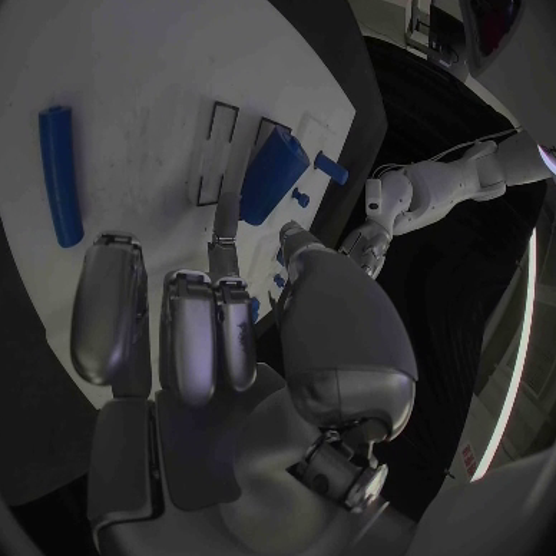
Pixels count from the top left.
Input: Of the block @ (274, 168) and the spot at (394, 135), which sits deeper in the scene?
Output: The spot at (394, 135) sits farther back.
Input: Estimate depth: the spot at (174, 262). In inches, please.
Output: The depth is 5.4 in.
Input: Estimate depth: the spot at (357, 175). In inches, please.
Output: It's roughly 18.1 in from the lens.
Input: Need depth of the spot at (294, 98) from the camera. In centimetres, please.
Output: The spot at (294, 98) sits about 14.2 cm away.
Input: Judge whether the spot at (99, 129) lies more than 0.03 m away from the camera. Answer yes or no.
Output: yes
